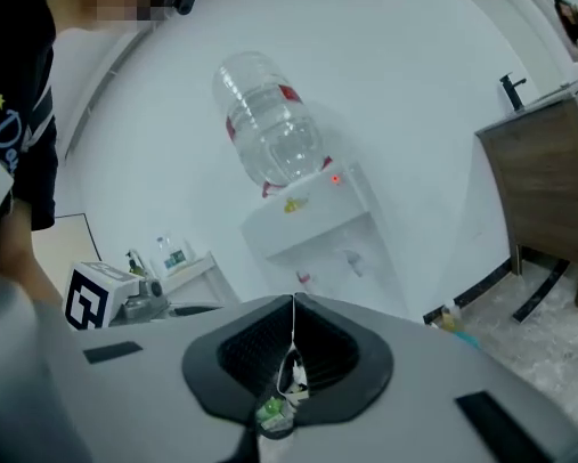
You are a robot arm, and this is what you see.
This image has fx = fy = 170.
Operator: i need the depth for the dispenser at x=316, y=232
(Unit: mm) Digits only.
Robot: 341
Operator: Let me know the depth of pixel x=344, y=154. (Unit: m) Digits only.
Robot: 0.589
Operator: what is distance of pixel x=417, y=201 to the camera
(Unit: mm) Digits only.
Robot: 556
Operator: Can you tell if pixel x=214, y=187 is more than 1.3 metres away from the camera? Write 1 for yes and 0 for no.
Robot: 0
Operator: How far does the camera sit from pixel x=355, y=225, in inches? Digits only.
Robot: 13.0
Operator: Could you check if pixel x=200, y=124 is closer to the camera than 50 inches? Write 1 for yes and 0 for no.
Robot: 1
